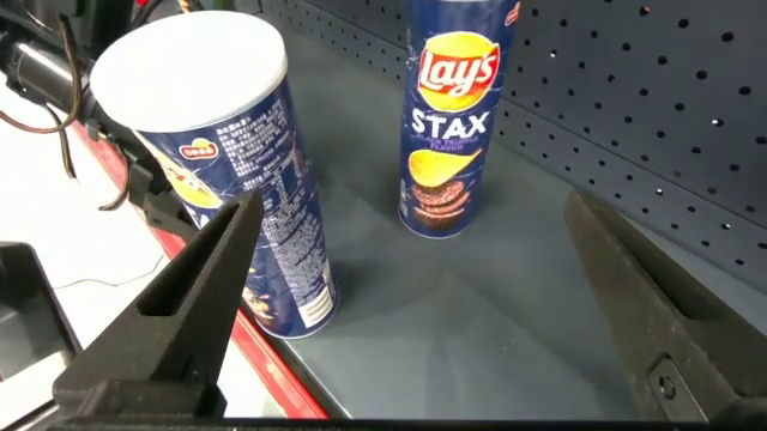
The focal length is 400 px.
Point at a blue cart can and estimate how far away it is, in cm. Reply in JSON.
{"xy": [461, 30], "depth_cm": 18.1}
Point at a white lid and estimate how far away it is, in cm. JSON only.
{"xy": [189, 70], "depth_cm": 14.3}
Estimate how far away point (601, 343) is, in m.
0.27
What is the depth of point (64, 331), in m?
0.45
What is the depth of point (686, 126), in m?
0.28
